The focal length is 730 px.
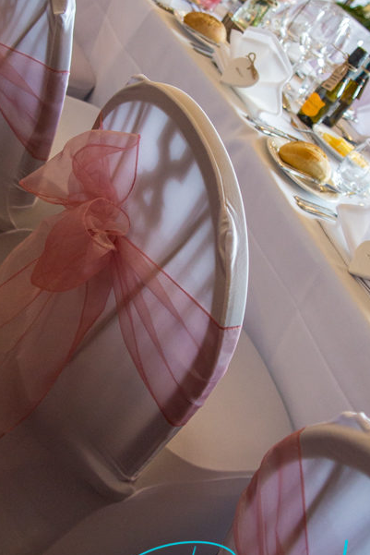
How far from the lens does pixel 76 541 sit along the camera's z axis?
1.20 metres

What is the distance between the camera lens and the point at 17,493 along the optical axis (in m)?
1.18

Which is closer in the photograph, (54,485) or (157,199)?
(157,199)

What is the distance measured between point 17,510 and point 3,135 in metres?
0.65

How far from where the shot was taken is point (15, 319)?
1107mm

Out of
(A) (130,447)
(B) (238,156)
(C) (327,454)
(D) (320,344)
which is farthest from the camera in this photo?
(B) (238,156)

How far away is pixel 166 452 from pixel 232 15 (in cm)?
199

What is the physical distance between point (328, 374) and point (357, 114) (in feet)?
5.71

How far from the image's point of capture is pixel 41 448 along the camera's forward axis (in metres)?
1.14

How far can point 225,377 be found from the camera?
1394 millimetres

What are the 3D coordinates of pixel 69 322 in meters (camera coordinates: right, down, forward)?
(-0.16, 0.06, 1.03)

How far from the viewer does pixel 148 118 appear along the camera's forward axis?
37.7 inches

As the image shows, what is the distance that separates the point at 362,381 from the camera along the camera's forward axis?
1261 mm

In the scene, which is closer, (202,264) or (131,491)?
(202,264)

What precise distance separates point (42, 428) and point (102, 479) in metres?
0.12

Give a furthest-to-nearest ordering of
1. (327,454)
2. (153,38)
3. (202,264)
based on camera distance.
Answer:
(153,38)
(202,264)
(327,454)

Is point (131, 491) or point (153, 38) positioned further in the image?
point (153, 38)

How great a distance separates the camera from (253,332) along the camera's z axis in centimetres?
159

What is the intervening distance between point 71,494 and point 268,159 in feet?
2.76

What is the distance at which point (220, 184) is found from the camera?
0.83 meters

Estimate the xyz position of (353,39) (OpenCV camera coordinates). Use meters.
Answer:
(1.07, -1.51, 4.60)

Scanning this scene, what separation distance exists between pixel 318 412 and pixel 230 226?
656 millimetres

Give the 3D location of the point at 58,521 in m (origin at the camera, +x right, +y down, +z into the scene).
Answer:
(-0.20, 0.38, 1.16)
